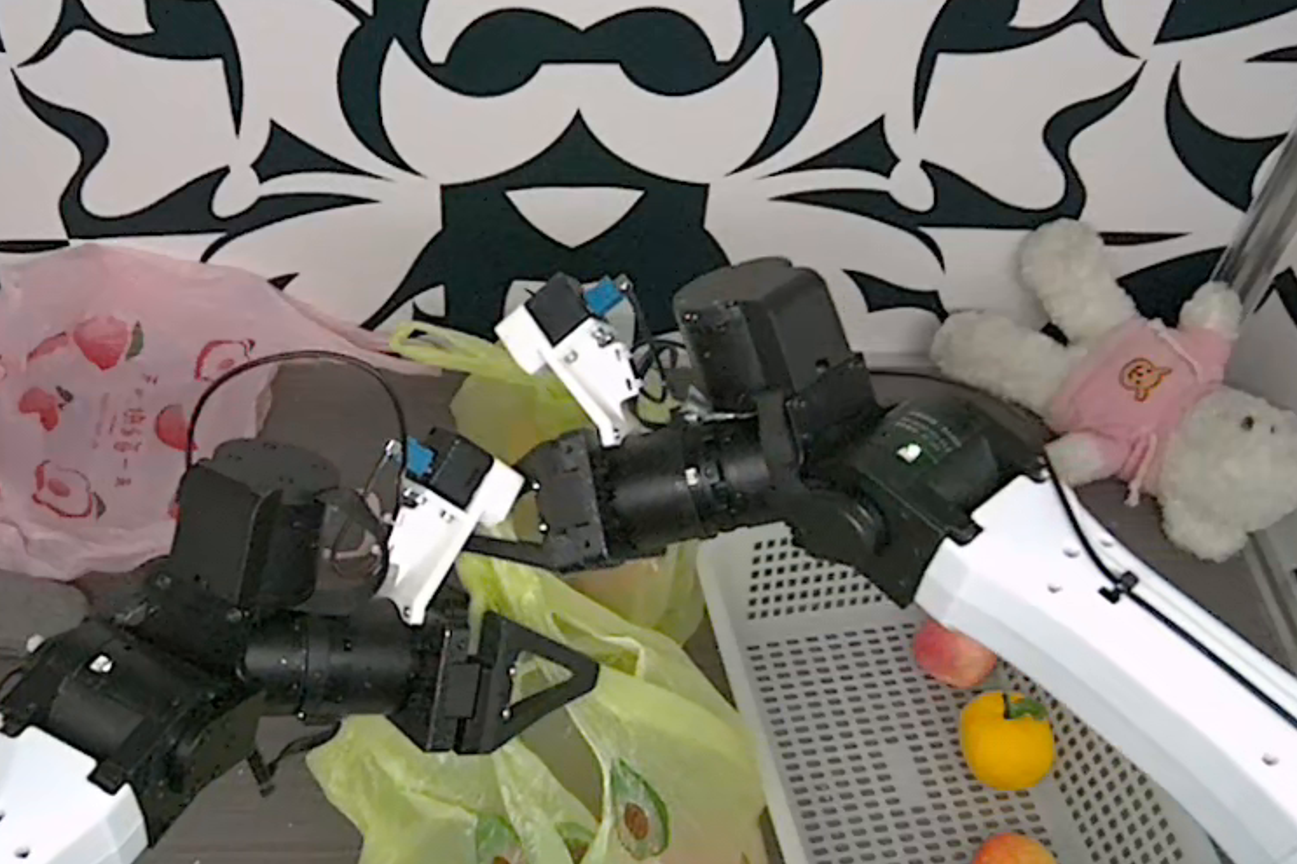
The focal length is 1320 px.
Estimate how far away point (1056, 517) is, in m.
0.53
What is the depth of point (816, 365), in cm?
57.6
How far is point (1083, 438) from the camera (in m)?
1.12
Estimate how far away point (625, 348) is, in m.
0.67
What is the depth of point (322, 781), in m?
0.75
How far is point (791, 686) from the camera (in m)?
1.01
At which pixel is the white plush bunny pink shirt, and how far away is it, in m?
(1152, 405), 1.096 m
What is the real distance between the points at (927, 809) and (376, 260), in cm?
64.6
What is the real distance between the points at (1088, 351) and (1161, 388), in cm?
6.8
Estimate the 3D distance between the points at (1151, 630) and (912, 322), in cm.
78.3
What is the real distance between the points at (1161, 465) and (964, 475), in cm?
63.9
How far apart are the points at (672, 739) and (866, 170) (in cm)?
60.6
